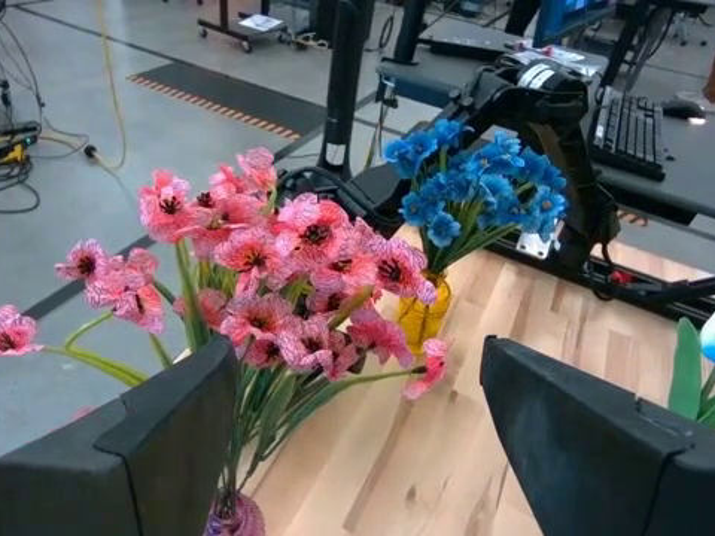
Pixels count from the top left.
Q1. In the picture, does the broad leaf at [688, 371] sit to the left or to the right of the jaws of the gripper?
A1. right

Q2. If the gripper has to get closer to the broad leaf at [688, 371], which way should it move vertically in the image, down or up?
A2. down

